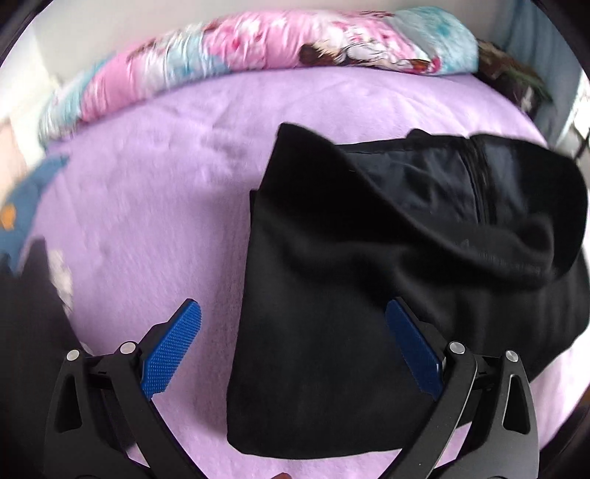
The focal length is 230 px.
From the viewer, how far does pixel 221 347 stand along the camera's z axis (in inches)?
7.96

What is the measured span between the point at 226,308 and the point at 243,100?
0.477m

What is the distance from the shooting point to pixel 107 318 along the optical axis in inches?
8.57

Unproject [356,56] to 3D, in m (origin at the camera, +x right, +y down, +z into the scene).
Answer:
(0.198, -0.587, 0.522)

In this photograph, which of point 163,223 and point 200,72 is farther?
point 200,72

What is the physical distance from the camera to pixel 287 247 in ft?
0.734

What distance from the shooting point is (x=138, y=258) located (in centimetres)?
26.2

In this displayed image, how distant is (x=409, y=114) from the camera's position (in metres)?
0.413

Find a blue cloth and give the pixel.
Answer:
[25,205]

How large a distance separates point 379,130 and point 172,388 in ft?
1.649

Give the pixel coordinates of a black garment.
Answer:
[368, 288]

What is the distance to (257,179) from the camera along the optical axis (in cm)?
32.6

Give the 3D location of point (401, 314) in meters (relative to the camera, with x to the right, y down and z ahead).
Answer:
(0.051, 0.033, 0.096)

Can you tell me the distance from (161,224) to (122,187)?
0.172 metres

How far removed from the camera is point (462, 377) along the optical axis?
0.048 m

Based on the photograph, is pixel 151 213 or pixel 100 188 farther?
pixel 100 188

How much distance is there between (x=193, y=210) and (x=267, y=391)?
249 millimetres

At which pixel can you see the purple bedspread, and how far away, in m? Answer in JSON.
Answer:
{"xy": [155, 205], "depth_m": 0.317}

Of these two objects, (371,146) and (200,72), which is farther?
(200,72)

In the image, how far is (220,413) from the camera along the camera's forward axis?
166mm
